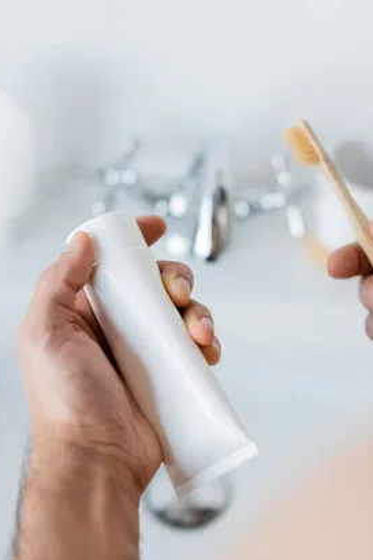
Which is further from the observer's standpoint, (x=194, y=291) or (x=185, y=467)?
(x=194, y=291)

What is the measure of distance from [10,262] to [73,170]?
119 mm

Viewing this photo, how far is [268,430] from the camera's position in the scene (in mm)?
732

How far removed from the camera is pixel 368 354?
71cm

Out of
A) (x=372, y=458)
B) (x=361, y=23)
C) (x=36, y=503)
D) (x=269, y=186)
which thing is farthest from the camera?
(x=269, y=186)

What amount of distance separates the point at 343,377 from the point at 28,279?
0.30 m

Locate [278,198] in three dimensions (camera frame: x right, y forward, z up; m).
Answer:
(0.08, 0.71, 0.07)

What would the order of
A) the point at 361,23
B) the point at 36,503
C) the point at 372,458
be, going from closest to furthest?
the point at 372,458 → the point at 36,503 → the point at 361,23

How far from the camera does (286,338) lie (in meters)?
0.70

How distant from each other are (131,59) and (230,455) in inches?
14.9

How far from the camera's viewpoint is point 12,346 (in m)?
0.72

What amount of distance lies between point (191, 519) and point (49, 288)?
322 millimetres

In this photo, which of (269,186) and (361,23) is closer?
(361,23)

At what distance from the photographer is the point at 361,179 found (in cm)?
69

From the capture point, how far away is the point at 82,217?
73 cm

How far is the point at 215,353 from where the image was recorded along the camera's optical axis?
18.6 inches

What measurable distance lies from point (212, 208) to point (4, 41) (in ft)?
0.74

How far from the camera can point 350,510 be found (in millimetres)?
306

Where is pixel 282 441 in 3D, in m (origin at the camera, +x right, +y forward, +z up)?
(0.09, 0.72, -0.15)

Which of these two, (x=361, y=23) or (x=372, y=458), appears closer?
(x=372, y=458)

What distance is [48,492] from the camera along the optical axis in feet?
1.33

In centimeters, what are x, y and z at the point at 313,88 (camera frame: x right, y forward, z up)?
(11, 68, 17)

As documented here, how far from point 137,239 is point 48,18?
283mm
